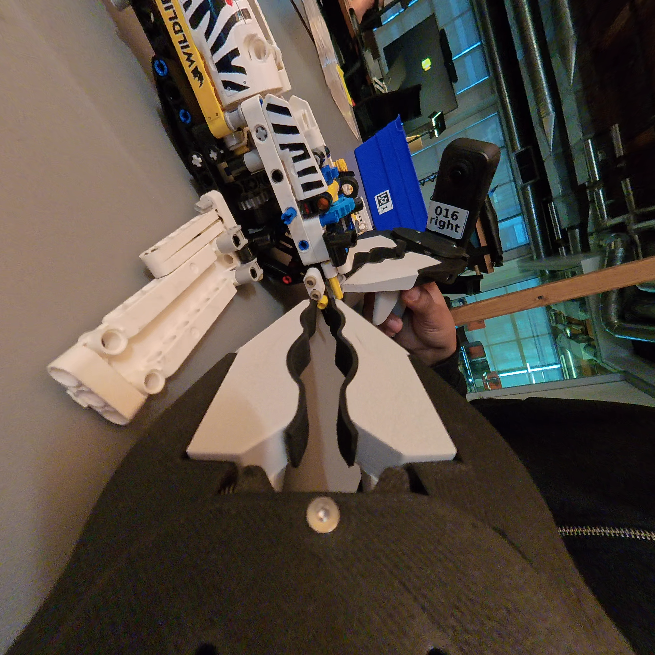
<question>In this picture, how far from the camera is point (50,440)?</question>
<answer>~67 mm</answer>
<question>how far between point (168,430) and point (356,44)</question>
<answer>~2741 mm</answer>
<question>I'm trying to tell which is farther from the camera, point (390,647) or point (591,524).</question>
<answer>point (591,524)</answer>
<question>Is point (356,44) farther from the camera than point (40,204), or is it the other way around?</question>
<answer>point (356,44)</answer>
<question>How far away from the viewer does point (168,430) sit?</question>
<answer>~69 mm</answer>
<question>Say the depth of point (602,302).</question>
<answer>~3347 mm</answer>
